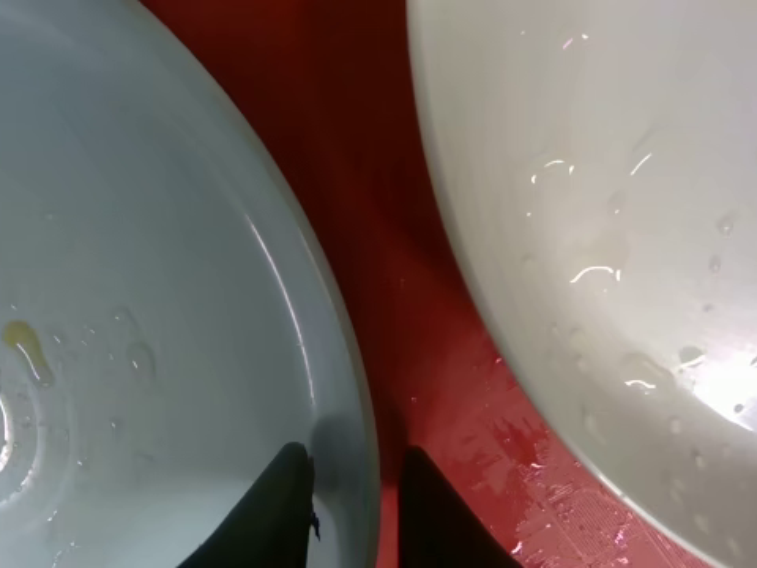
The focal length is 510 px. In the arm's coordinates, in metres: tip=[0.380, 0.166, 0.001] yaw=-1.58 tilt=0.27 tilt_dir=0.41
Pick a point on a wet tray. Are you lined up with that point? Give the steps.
Wet tray: pixel (371, 190)
Spot straight below the gripper: (353, 451)
Gap right in the picture: about 0.004 m
Gap up in the picture: about 0.051 m
Picture right, in the arm's axes = (cos(yaw), sin(yaw)) = (cos(-1.58), sin(-1.58)) = (-0.009, -1.000)
Picture up, in the arm's axes = (-sin(yaw), cos(yaw)) = (1.000, -0.009)
Move = gap right * picture right + gap up * picture up = 0.004 * (-0.009, -1.000) + 0.051 * (1.000, -0.009) = (0.051, -0.004) m
New position = tip + move = (0.380, 0.166) + (0.051, -0.004) = (0.431, 0.162) m
Distance to move = sqrt(0.051^2 + (-0.004)^2) = 0.051 m
Lined up (within 0.02 m)? 0.051 >= 0.02, so no
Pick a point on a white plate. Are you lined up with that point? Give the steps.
White plate: pixel (639, 204)
Spot straight below the gripper: (353, 451)
Gap right in the picture: about 0.047 m
Gap up in the picture: about 0.049 m
Picture right, in the arm's axes = (cos(yaw), sin(yaw)) = (cos(-1.58), sin(-1.58)) = (-0.009, -1.000)
Picture up, in the arm's axes = (-sin(yaw), cos(yaw)) = (1.000, -0.009)
Move = gap right * picture right + gap up * picture up = 0.047 * (-0.009, -1.000) + 0.049 * (1.000, -0.009) = (0.049, -0.047) m
New position = tip + move = (0.380, 0.166) + (0.049, -0.047) = (0.429, 0.119) m
Distance to move = sqrt(0.049^2 + (-0.047)^2) = 0.068 m
Lined up (within 0.02 m)? 0.068 >= 0.02, so no
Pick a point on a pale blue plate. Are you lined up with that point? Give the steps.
Pale blue plate: pixel (54, 284)
Spot straight below the gripper: (353, 451)
Gap right in the picture: about -0.060 m
Gap up in the picture: about 0.032 m
Picture right, in the arm's axes = (cos(yaw), sin(yaw)) = (cos(-1.58), sin(-1.58)) = (-0.009, -1.000)
Picture up, in the arm's axes = (-sin(yaw), cos(yaw)) = (1.000, -0.009)
Move = gap right * picture right + gap up * picture up = -0.060 * (-0.009, -1.000) + 0.032 * (1.000, -0.009) = (0.033, 0.060) m
New position = tip + move = (0.380, 0.166) + (0.033, 0.060) = (0.413, 0.226) m
Distance to move = sqrt(0.033^2 + 0.060^2) = 0.068 m
Lined up (within 0.02 m)? 0.068 >= 0.02, so no
